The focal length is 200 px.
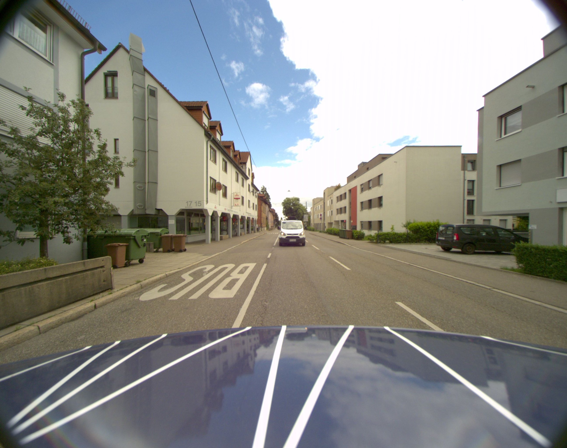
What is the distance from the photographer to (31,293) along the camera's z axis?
3245mm

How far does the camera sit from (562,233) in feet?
28.9

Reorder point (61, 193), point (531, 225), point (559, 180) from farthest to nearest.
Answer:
point (531, 225), point (559, 180), point (61, 193)

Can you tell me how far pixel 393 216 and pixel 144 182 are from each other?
79.6 ft

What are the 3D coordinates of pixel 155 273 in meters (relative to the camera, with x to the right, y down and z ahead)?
(-4.59, 1.68, 7.09)

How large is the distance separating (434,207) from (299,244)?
47.2 feet

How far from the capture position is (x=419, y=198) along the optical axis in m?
19.7

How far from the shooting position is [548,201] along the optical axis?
9.16m

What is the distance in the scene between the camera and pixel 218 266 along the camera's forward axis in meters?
8.62

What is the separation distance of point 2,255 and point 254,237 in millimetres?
21930

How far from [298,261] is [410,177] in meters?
17.2

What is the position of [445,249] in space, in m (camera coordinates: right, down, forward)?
(9.13, 1.29, 11.31)

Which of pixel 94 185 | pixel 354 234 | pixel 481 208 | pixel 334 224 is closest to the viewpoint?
pixel 94 185

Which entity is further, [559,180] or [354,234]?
[354,234]

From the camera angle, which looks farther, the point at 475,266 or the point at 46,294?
the point at 475,266

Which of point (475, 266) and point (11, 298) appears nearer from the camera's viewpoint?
point (11, 298)

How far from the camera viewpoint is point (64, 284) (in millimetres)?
3748

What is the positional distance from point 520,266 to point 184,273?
1119 cm

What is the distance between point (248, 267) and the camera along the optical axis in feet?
26.7

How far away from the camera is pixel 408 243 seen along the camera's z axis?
53.0ft

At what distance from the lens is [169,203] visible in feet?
52.3

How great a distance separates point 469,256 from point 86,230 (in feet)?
53.9

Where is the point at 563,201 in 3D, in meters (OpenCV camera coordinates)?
(12.09, -1.07, 8.63)
